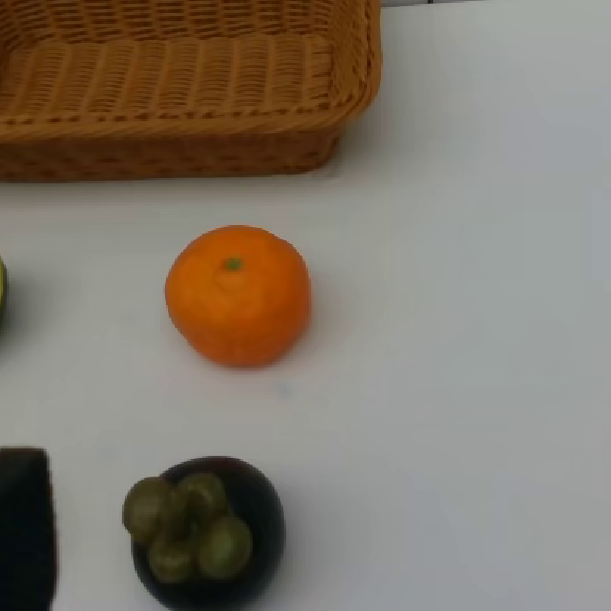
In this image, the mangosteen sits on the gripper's left.
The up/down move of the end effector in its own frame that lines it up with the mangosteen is 15.3cm down.
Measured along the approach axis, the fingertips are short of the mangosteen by 18.0cm.
